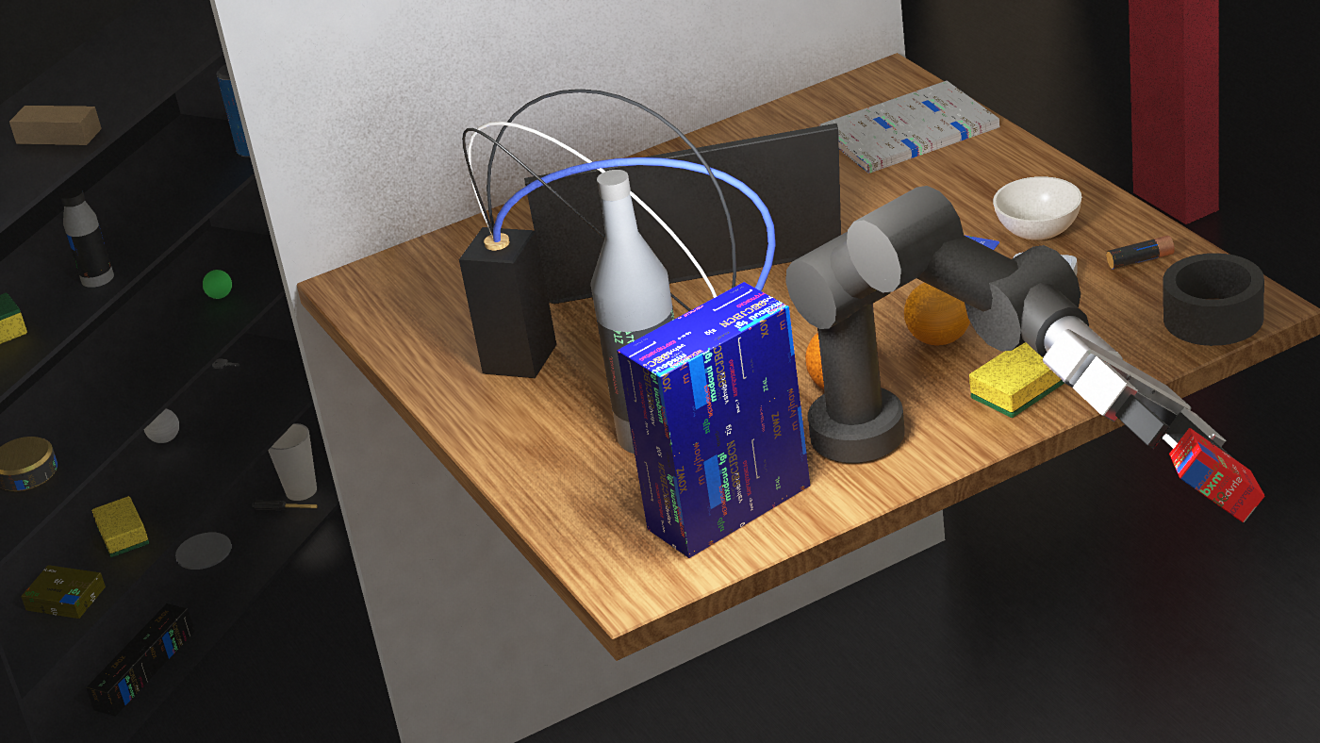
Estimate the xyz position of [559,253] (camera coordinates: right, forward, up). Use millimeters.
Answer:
(-109, 2609, 129)

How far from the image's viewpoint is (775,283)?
2656 mm

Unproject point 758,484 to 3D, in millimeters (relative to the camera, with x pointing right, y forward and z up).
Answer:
(94, 2292, -108)

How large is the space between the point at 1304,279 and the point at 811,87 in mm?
1296

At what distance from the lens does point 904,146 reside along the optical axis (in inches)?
112.07

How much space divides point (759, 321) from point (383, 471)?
894 mm

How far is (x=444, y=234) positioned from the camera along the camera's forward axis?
2.842 meters

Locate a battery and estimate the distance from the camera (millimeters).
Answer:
(1140,252), 2581 millimeters

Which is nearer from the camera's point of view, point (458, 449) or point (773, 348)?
point (773, 348)

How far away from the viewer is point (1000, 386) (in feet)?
7.827

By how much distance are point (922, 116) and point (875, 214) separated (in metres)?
0.776

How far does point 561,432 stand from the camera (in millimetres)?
2472

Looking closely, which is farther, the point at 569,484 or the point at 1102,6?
the point at 1102,6

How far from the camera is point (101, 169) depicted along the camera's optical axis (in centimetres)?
486.0

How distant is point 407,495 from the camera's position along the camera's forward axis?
9.867 ft

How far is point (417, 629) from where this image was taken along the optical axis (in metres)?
3.111

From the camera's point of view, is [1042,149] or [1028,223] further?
[1042,149]

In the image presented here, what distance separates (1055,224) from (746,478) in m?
0.555
